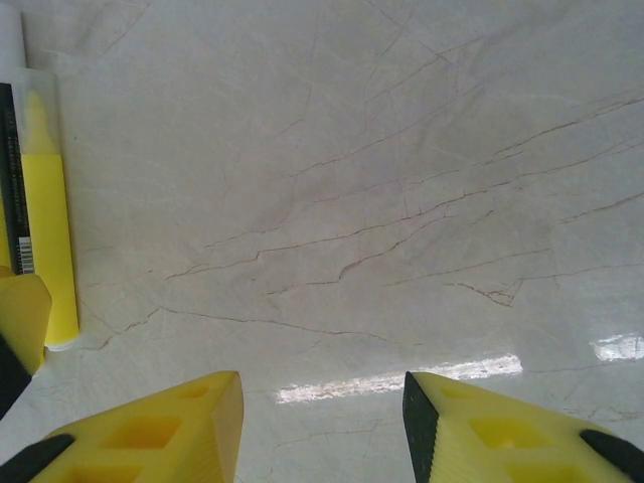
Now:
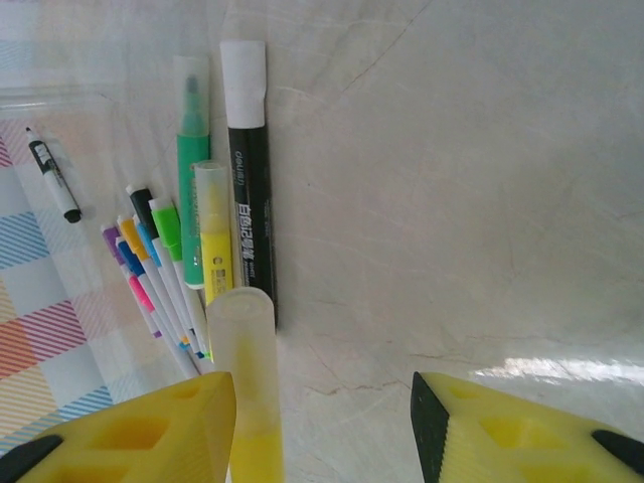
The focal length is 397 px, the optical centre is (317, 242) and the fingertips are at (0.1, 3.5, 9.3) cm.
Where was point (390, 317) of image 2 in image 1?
[149, 247]
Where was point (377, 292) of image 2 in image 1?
[138, 227]
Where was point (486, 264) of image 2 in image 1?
[210, 183]
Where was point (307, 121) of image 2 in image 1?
[72, 81]
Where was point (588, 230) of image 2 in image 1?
[262, 148]
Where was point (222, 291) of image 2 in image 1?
out of view
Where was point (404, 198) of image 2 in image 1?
[152, 140]
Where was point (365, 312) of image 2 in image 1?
[129, 249]
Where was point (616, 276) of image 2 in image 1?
[279, 176]
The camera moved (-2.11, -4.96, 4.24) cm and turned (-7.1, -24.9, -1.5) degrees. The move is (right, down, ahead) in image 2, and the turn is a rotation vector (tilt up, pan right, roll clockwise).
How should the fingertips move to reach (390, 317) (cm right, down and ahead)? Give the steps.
Match in image 1: (149, 247)
Lens distortion: small
With the camera's turn undone = (149, 247) rotated by (7.1, 24.9, 1.5) degrees = (331, 197)
Parallax in y = 197 − 317 = -120 px
Pixels from centre = 197 − 242 = -45 px
Depth = (focal length × move down − pixels from centre × move ahead) / parallax = (397 × (-4.96) − (-45) × 4.24) / (-120) = (-1969.12 − (-190.8)) / (-120) = -1778.32 / (-120) = 14.8 cm
Right of the camera = (x − centre x) × depth / focal length = (390 − 317) × 14.8 / 397 = 2.7 cm
Down from the camera = (y − centre y) × depth / focal length = (317 − 242) × 14.8 / 397 = 2.8 cm
From the fingertips = (right, down, depth) − fingertips = (2.7, 2.8, 14.8) − (0.1, 3.5, 9.3) = (2.6, -0.7, 5.5) cm
Would the fingertips close on that exact spot? no
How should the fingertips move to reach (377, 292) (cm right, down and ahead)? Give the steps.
Match in image 1: (138, 227)
Lens distortion: small
With the camera's turn undone = (138, 227) rotated by (7.1, 24.9, 1.5) degrees = (322, 178)
Parallax in y = 178 − 292 = -114 px
Pixels from centre = 178 − 242 = -64 px
Depth = (focal length × move down − pixels from centre × move ahead) / parallax = (397 × (-4.96) − (-64) × 4.24) / (-114) = (-1969.12 − (-271.36)) / (-114) = -1697.76 / (-114) = 14.9 cm
Right of the camera = (x − centre x) × depth / focal length = (377 − 317) × 14.9 / 397 = 2.3 cm
Down from the camera = (y − centre y) × depth / focal length = (292 − 242) × 14.9 / 397 = 1.9 cm
From the fingertips = (right, down, depth) − fingertips = (2.3, 1.9, 14.9) − (0.1, 3.5, 9.3) = (2.2, -1.6, 5.6) cm
Would the fingertips close on that exact spot? no
